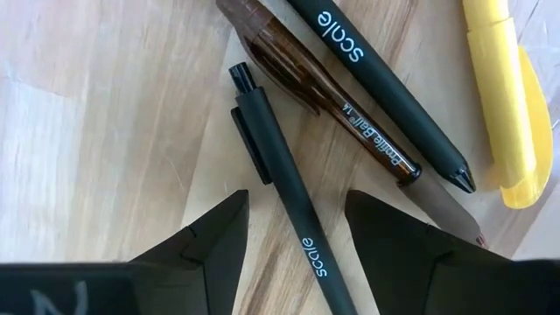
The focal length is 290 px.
Measure the sideways offset of the black pen at 331,25 from the jaws.

That's 0.5cm to the right.

Homework: in the wrist camera image, how far above or below the gripper axis is the black pen at 331,25?

Nudge it 6.2cm up.

Sideways distance, fingertips to the brown pen at 278,52?

About 1.0cm to the left.

Looking at this wrist-camera photo, should the end effector go up or down to be pointed right at the brown pen at 278,52?

Nudge it up.

